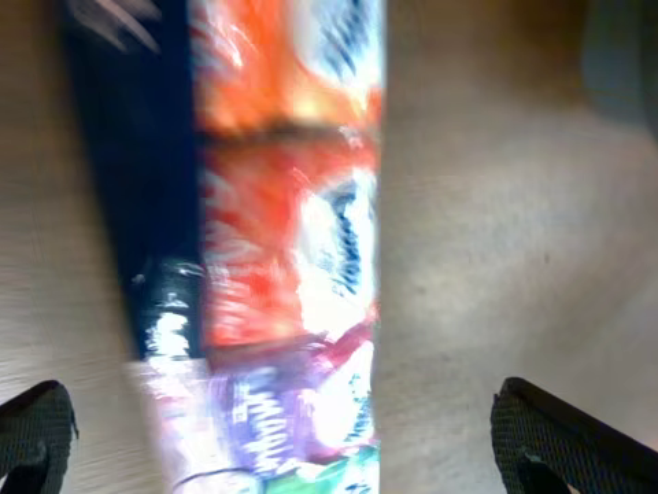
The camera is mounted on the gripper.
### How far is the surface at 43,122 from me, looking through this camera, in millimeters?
About 125 mm from the camera.

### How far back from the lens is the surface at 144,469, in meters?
Looks like 0.190 m.

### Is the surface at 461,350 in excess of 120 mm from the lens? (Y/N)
Y.

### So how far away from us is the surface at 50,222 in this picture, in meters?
The camera is 0.137 m from the surface at 50,222.

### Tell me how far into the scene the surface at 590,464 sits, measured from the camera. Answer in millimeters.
It's about 69 mm away.

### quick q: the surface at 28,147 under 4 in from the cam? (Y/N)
N.

